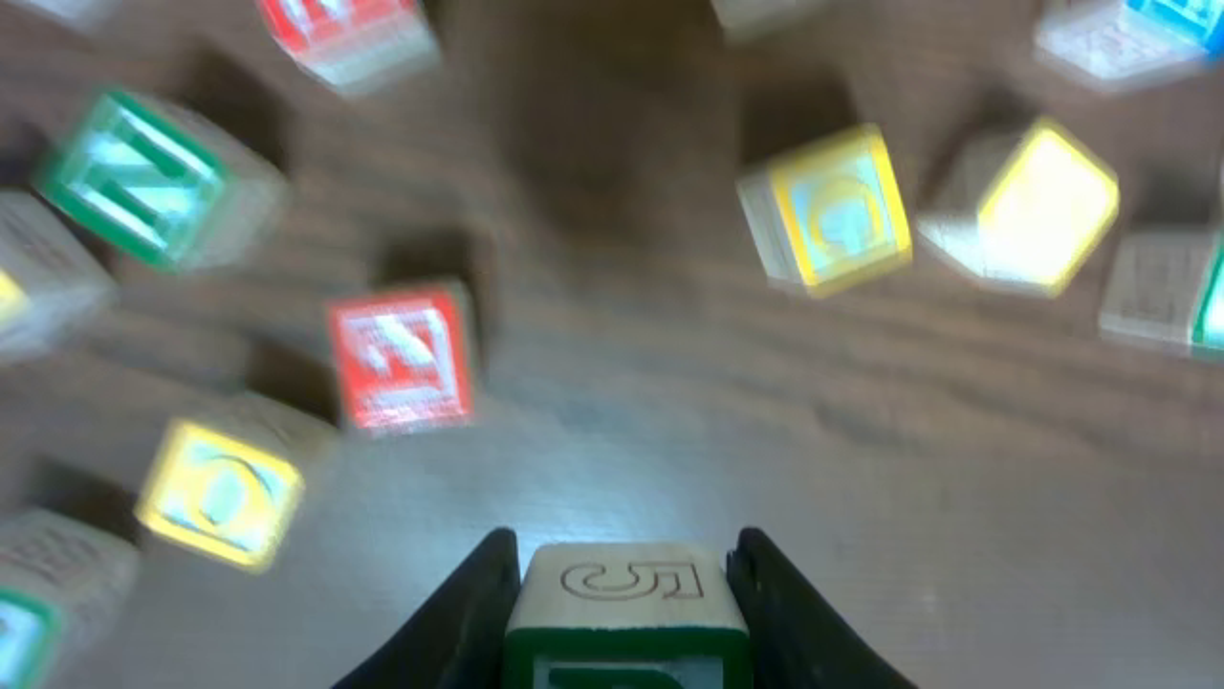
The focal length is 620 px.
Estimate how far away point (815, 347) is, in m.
0.189
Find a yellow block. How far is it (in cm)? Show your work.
Position in the image: (222, 490)
Edges: (155, 469), (287, 525)
Apparent size = sqrt((287 - 155)**2 + (525 - 469)**2) = 143 px
True size ~ 3.3 cm
Depth = focal length * true size / apparent size = 620 * 3.3 / 143 = 14.3 cm
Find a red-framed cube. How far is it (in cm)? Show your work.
Position in the image: (402, 332)
Edges: (396, 291), (417, 429)
Apparent size = sqrt((417 - 396)**2 + (429 - 291)**2) = 140 px
True size ~ 3.4 cm
Depth = focal length * true size / apparent size = 620 * 3.4 / 140 = 15.1 cm
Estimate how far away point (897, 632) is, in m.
0.210
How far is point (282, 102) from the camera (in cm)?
16.3
